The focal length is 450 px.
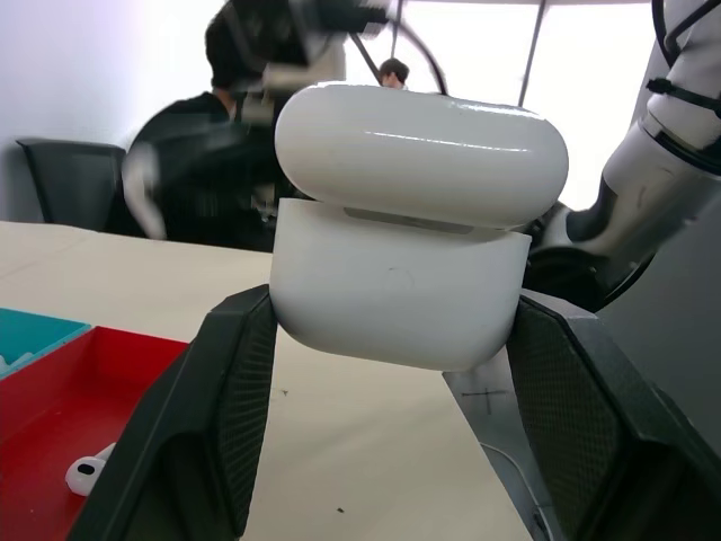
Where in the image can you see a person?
(225, 124)

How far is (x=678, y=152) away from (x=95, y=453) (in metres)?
0.390

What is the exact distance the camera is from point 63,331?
0.305 m

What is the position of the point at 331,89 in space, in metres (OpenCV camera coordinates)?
(-0.005, -0.032, 0.077)

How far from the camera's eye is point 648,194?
0.282 metres

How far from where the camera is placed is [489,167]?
0.074m

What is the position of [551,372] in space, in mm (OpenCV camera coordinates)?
(33, 17, 75)

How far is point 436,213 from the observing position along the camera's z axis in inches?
3.12

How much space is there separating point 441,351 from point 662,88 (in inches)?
10.81

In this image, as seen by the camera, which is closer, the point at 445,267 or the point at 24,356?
the point at 445,267

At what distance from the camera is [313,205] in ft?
0.283

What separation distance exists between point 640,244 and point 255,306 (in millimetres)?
303

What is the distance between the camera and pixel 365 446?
0.302 meters

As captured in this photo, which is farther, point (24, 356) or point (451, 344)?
point (24, 356)

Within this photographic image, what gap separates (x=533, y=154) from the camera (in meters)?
0.074

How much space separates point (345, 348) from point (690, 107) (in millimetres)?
281

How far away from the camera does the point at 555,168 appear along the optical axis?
0.245ft
